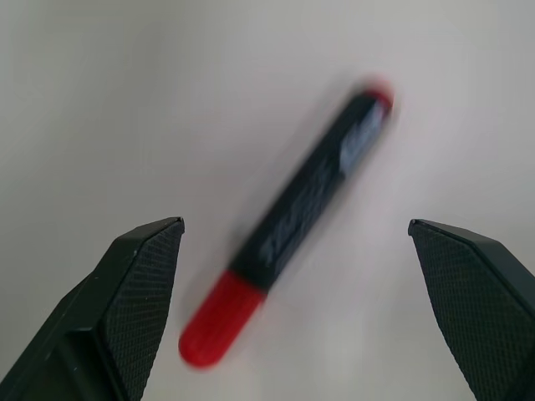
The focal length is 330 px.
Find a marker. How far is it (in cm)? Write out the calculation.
Location: (242, 288)
Edge pixels: (189, 364), (384, 87)
Apparent span = sqrt((384 - 189)**2 + (364 - 87)**2) = 339 px
Physical span ~ 13.3 cm
Depth = focal length * physical span / apparent span = 330 * 13.3 / 339 = 12.9 cm
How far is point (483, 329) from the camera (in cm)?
6.7
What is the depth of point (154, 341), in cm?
7.8
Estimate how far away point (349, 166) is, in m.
0.129
